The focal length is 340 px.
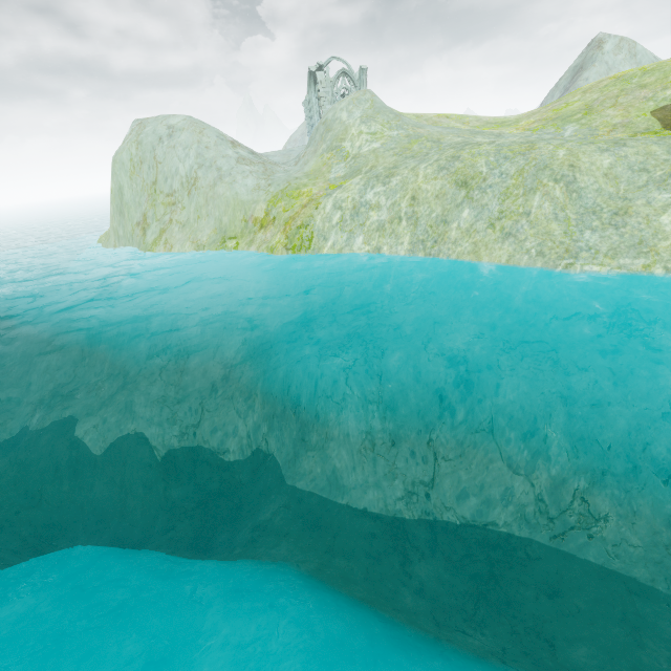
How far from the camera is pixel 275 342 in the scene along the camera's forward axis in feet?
50.5

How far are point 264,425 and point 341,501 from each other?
15.7ft

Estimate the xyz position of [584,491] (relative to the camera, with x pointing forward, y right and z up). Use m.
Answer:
(8.99, 6.67, -4.17)

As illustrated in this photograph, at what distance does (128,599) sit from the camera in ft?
17.7

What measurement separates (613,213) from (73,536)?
2480 centimetres

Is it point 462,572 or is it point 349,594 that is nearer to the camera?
point 349,594

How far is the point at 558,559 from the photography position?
8.91m

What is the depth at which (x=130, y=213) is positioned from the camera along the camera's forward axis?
25.2m

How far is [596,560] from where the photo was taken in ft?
27.6

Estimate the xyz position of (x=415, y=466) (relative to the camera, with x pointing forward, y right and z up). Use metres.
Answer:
(11.18, 2.67, -4.35)

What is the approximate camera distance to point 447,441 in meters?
11.0

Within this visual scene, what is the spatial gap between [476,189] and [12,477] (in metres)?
24.5

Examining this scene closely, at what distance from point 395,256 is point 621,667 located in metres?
13.5

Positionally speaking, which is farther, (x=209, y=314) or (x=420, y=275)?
(x=209, y=314)

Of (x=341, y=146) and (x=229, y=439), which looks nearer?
(x=229, y=439)

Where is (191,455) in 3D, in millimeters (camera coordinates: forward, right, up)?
(15766, -6774, -5641)

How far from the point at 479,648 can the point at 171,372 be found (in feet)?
53.5

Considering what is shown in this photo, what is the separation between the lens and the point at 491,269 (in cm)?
1253

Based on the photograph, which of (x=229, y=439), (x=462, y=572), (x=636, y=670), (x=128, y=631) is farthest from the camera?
(x=229, y=439)

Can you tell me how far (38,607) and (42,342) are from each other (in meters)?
24.3

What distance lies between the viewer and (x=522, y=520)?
32.1 feet

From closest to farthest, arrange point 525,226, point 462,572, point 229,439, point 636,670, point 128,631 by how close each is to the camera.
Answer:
point 128,631 < point 636,670 < point 462,572 < point 525,226 < point 229,439

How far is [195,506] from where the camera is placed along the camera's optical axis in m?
14.2
